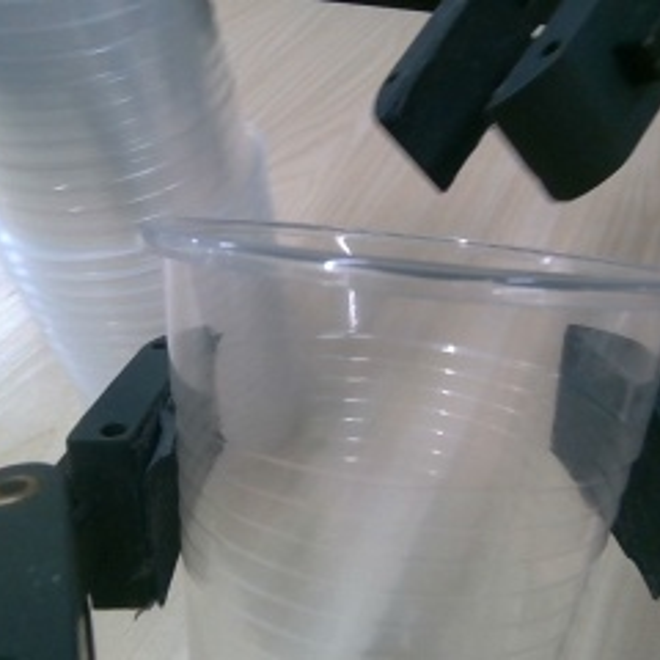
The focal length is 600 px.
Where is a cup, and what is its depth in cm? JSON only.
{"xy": [389, 361], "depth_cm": 5.9}
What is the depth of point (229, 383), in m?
0.066
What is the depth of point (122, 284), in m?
0.135
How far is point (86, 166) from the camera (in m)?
0.119
